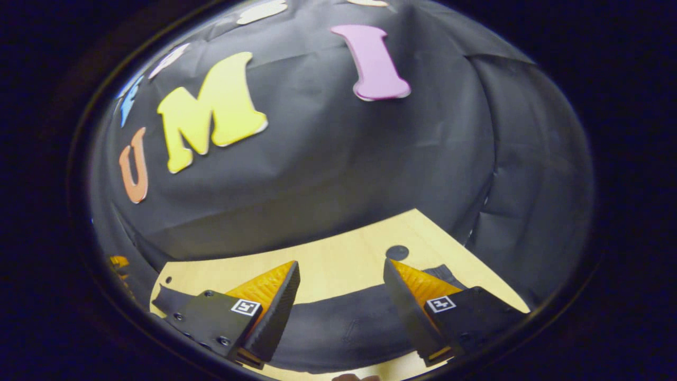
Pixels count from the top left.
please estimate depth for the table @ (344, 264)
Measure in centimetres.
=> Roughly 35.2 cm.
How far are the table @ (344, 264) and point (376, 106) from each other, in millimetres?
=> That's roughly 431 mm.
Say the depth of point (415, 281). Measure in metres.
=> It's roughly 0.095 m from the lens.
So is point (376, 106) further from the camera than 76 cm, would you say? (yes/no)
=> no
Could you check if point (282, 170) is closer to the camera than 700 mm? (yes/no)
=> yes
